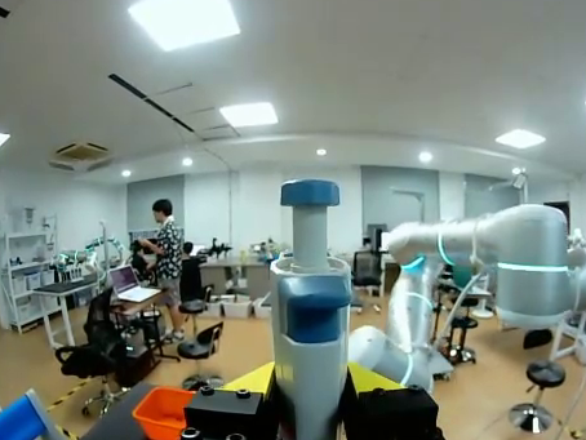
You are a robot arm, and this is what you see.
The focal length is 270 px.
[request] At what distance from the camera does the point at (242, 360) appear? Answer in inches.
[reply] approximately 94.2 in
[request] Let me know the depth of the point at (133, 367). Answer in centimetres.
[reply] approximately 197.8 cm
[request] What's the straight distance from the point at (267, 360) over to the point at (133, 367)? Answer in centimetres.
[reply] approximately 134.2 cm
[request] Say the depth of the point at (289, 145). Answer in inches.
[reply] approximately 161.2 in
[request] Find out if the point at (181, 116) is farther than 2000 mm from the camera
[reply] yep
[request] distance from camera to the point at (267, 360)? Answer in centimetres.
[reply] approximately 240.0 cm
